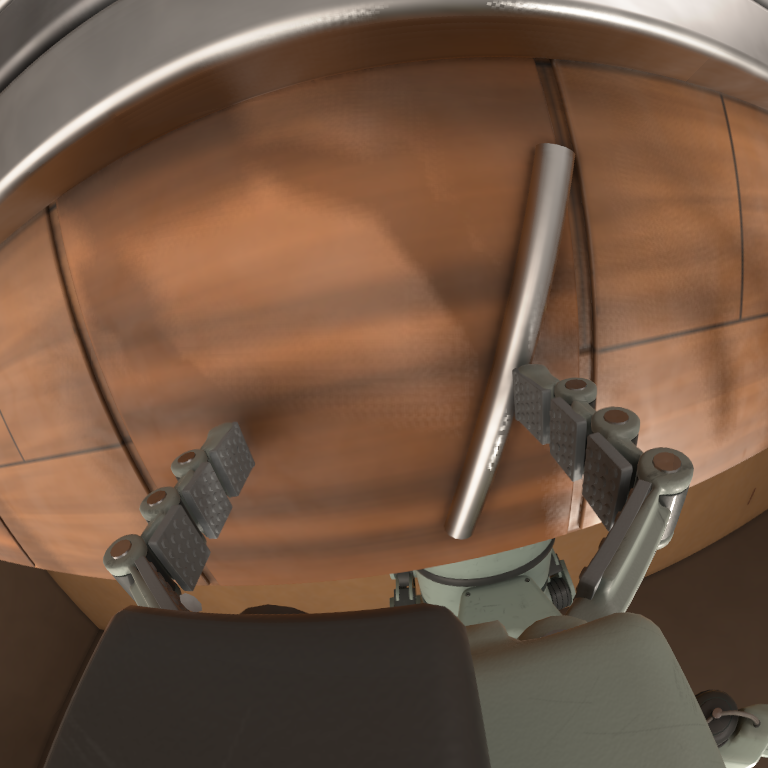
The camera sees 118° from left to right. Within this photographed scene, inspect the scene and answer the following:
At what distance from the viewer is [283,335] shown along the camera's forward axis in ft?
0.474

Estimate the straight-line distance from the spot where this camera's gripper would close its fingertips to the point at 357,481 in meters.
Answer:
0.041

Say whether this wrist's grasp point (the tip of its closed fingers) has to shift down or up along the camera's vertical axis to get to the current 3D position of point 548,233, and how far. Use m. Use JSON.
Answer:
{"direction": "up", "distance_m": 0.069}

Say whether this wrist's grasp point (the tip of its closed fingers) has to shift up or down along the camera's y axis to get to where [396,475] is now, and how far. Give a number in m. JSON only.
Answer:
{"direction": "down", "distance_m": 0.029}

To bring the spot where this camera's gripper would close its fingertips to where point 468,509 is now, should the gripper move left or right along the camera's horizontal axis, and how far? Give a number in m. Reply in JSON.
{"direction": "right", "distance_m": 0.042}

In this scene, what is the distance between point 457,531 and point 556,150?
0.567 feet

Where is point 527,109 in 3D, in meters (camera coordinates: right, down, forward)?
(0.056, -0.107, 0.111)

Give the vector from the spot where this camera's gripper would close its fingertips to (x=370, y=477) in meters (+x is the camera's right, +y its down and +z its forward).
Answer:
(-0.004, 0.030, 0.022)

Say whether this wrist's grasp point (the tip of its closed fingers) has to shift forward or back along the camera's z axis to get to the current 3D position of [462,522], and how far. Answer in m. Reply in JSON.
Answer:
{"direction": "forward", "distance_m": 0.020}

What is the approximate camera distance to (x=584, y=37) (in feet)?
0.254

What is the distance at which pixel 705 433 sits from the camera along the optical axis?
17.1cm

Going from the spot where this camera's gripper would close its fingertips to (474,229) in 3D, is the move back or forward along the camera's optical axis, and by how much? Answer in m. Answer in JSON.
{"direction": "back", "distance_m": 0.019}

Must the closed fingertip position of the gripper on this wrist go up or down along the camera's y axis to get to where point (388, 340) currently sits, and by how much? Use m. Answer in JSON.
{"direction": "up", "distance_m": 0.031}

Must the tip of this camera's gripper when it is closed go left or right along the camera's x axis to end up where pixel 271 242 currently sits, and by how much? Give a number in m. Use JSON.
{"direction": "left", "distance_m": 0.041}

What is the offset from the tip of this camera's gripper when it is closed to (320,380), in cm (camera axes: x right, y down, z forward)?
(-2.4, -1.5, 0.3)

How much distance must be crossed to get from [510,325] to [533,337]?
1.0 cm

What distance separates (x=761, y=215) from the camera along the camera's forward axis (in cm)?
11.9

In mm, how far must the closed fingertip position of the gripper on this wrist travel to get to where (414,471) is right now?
38

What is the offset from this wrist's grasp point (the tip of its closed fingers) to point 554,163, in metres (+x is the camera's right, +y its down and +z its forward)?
(0.064, -0.094, -0.039)
